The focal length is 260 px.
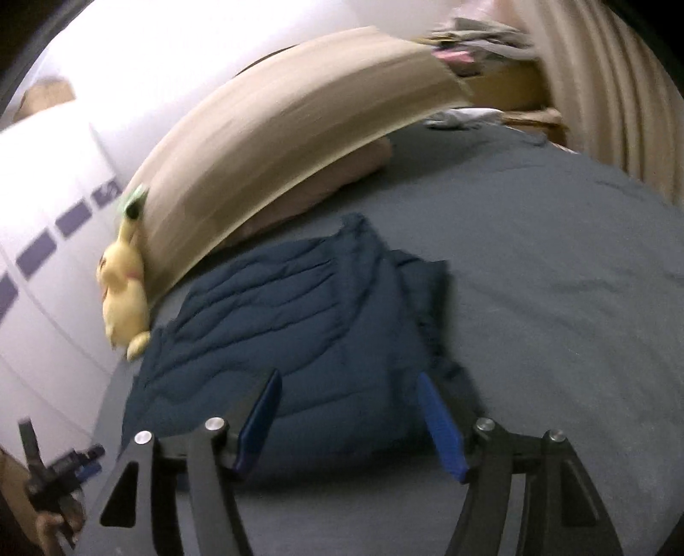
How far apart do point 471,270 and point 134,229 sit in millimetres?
892

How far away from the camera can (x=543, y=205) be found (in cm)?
31.6

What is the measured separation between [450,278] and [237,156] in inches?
20.38

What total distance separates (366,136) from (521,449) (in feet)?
1.912

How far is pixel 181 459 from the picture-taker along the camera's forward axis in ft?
0.200

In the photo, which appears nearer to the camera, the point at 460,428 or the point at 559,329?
the point at 460,428

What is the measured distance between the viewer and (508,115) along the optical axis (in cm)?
74.8

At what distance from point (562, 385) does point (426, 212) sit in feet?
1.179

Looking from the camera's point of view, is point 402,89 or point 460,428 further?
point 402,89

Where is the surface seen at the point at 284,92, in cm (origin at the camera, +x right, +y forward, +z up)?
(-13.4, 44.5, 45.9)

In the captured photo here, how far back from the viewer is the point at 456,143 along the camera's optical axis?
62.9 centimetres

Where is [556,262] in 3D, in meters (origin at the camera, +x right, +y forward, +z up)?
(0.263, 0.246, 0.044)

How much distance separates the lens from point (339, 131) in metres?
0.481

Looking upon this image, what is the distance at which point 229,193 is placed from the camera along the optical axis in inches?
22.07

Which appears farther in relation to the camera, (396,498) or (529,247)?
(529,247)

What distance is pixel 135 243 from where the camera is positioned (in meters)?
0.630

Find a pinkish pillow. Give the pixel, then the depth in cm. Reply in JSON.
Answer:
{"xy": [324, 180], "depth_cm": 62.5}

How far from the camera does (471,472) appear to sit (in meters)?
0.060
